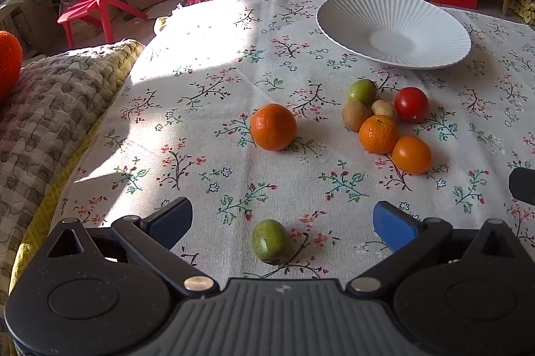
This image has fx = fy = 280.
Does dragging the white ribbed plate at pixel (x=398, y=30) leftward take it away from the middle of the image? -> no
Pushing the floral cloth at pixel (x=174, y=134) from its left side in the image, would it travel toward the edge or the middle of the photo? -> the middle
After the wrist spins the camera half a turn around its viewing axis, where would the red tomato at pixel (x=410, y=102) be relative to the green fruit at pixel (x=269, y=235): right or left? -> left
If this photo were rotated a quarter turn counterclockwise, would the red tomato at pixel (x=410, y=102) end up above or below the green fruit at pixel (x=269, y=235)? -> above
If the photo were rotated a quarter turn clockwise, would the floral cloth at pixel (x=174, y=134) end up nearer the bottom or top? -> top
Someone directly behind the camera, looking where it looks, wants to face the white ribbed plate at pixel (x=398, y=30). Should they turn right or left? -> right
